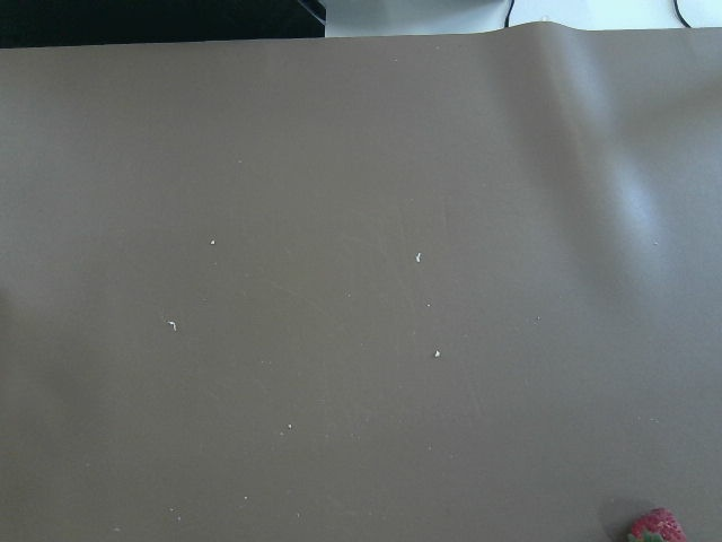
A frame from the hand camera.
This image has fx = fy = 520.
lens-to-spot at pixel <343, 44> distance - 439 mm
depth at the spot at pixel <672, 461> - 355 mm
distance the spot at pixel <50, 46> to the spot at pixel <449, 120> - 336 mm
camera range to the spot at pixel <449, 120> - 426 mm
distant one of the spot at pixel <450, 124>, the spot at pixel <176, 304> - The spot at pixel <450, 124>
point-to-point distance the spot at pixel <534, 151>–the spot at pixel <343, 44> - 181 mm
the spot at pixel <450, 124> to the spot at pixel <672, 461> straight line - 293 mm
the spot at pixel <50, 46> depth - 433 mm
